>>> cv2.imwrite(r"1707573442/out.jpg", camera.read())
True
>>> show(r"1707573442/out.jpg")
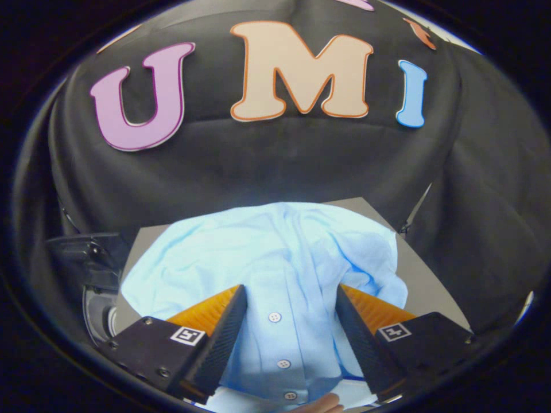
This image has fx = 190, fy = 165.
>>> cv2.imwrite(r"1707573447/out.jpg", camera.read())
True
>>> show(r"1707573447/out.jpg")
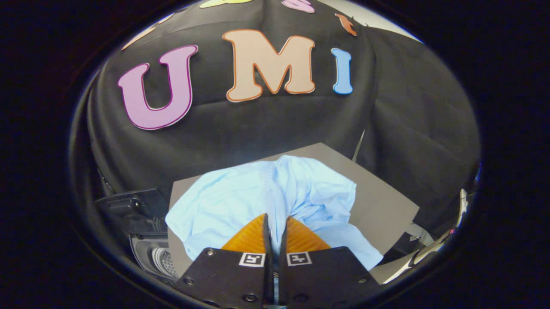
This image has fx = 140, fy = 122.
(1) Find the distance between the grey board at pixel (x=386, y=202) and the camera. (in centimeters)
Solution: 17.0 cm
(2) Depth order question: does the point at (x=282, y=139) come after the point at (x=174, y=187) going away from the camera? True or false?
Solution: true
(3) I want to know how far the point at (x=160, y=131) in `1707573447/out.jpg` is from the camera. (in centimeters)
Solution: 33.3 cm
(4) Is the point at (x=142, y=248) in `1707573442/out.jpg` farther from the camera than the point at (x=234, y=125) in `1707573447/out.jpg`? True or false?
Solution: false
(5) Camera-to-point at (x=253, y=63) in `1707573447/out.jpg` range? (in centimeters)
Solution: 31.2 cm
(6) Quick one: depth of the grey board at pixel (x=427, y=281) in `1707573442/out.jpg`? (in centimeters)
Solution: 14.4 cm
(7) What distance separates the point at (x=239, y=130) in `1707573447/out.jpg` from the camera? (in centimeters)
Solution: 46.1 cm
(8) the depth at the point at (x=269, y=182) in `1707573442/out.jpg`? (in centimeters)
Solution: 48.9 cm
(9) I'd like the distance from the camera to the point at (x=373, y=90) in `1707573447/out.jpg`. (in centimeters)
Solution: 60.3 cm
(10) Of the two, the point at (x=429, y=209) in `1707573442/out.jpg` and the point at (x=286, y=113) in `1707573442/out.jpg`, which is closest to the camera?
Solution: the point at (x=286, y=113) in `1707573442/out.jpg`
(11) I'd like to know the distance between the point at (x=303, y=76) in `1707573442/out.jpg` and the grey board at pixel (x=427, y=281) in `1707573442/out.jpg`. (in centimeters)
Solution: 45.2 cm
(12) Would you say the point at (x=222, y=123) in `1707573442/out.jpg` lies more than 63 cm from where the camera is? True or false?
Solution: false
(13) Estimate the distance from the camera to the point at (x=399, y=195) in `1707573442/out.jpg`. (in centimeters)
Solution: 60.2 cm
